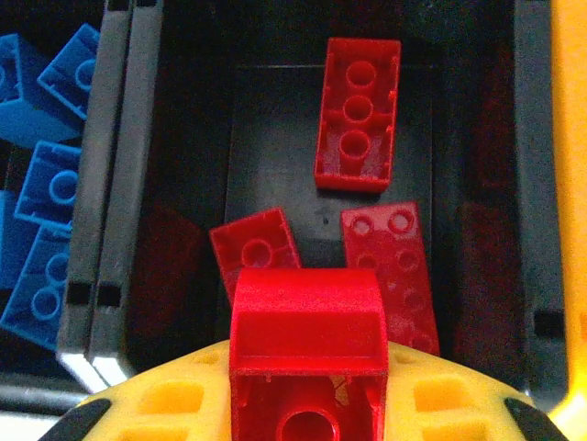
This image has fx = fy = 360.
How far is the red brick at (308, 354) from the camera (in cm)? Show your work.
Physical span ≈ 2.9 cm
Edge pixels: (229, 354), (388, 354)
Apparent span = 388 - 229 = 159 px
Depth = focal length * physical span / apparent span = 360 * 2.9 / 159 = 6.6 cm
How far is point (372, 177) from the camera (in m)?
0.148
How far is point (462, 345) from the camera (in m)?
0.126
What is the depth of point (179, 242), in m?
0.126
